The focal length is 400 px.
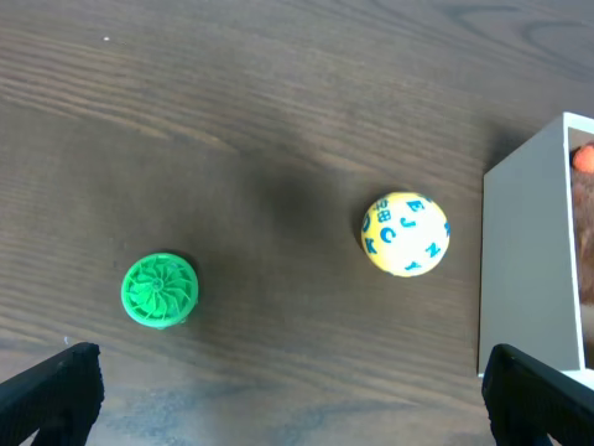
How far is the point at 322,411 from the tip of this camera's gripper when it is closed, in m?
0.221

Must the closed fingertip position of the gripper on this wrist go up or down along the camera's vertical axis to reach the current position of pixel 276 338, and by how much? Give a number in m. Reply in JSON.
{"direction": "down", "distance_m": 0.053}

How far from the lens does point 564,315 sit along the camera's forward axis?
247 millimetres

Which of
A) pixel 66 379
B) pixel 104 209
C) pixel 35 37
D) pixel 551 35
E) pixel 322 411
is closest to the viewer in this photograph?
pixel 66 379

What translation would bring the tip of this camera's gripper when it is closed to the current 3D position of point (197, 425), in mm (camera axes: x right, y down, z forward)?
(-65, 105, 177)

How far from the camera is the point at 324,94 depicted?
394 millimetres

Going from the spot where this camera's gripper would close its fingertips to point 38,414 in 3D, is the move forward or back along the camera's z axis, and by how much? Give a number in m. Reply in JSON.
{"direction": "back", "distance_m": 0.022}

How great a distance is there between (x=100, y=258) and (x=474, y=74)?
41.4 centimetres

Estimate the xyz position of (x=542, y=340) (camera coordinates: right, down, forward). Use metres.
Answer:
(0.157, 0.075, 0.259)

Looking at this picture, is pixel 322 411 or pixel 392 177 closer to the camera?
pixel 322 411

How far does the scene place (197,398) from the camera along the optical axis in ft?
0.912

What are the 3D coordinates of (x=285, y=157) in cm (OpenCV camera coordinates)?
(-1.1, -5.8, 36.0)

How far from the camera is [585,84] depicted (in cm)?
46.6

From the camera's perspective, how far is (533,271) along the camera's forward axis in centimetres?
28.5

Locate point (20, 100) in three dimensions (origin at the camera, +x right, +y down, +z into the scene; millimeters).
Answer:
(-236, -104, 335)

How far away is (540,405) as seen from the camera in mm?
79

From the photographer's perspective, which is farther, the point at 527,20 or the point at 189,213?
the point at 527,20

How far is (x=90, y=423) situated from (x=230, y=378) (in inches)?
8.07

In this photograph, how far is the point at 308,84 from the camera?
0.395 m

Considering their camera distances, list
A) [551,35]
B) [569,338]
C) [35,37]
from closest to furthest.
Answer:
[569,338], [35,37], [551,35]

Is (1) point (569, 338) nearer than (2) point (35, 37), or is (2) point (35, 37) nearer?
(1) point (569, 338)

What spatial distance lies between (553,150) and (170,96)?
1.040 feet

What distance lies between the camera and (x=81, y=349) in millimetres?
88

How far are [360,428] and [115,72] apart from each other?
0.363m

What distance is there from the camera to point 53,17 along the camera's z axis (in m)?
0.372

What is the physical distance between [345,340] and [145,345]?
0.149 m

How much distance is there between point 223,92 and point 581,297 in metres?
0.335
